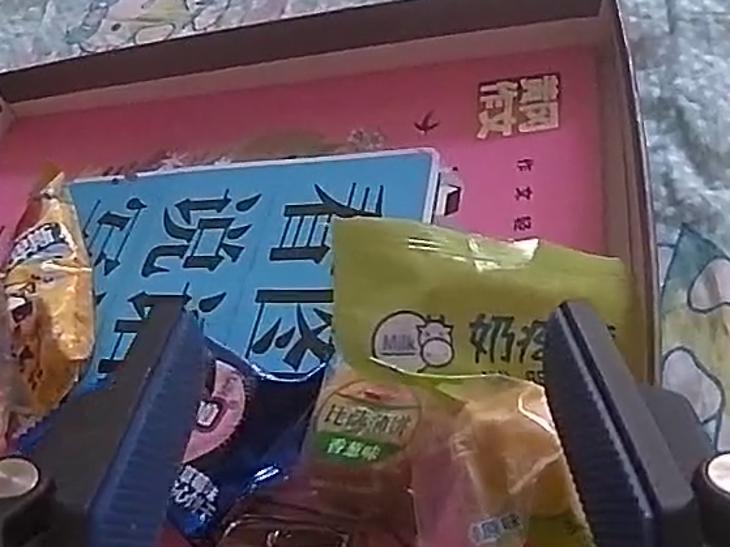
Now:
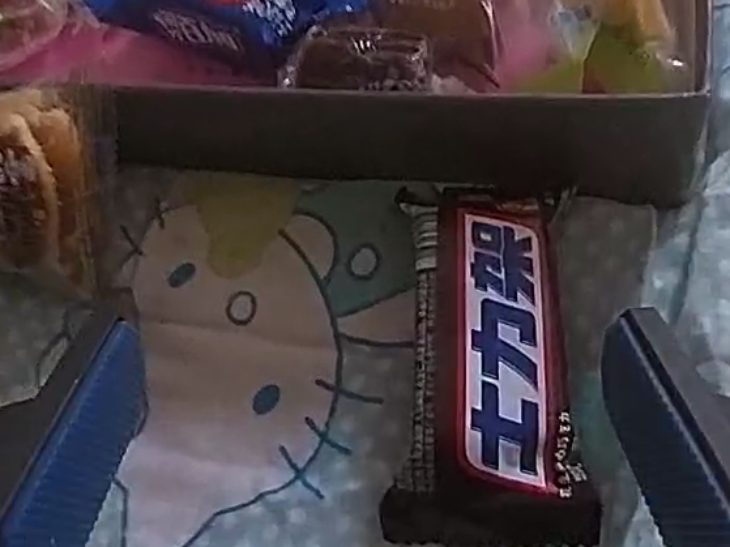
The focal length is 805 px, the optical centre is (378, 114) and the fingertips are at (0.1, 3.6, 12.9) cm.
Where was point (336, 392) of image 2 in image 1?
out of view
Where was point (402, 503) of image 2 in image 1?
out of view
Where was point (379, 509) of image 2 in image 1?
out of view
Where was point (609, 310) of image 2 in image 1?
out of view
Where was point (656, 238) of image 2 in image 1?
out of view
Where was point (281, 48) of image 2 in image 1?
[201, 540]
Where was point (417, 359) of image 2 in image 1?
out of view
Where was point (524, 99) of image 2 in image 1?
out of view
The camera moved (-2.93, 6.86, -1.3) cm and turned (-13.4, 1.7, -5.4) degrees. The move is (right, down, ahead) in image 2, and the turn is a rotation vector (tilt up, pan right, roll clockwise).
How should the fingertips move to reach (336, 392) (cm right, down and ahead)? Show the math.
In image 1: out of view, so can't triangulate
Depth by eye ≈ 16.5 cm
Right of the camera ≈ -0.9 cm
Down from the camera ≈ 5.9 cm
From the fingertips = (right, down, depth) - fingertips = (-0.9, 5.9, 16.5) - (0.1, 3.6, 12.9) = (-1.0, 2.3, 3.6) cm
If I closed now, would that point be between the fingertips? no
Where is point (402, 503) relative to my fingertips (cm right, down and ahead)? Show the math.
In image 1: out of view, so can't triangulate
Depth by eye ≈ 14.1 cm
Right of the camera ≈ 0.5 cm
Down from the camera ≈ 7.4 cm
From the fingertips = (right, down, depth) - fingertips = (0.5, 7.4, 14.1) - (0.1, 3.6, 12.9) = (0.4, 3.8, 1.2) cm
If I closed now, would that point be between the fingertips? no
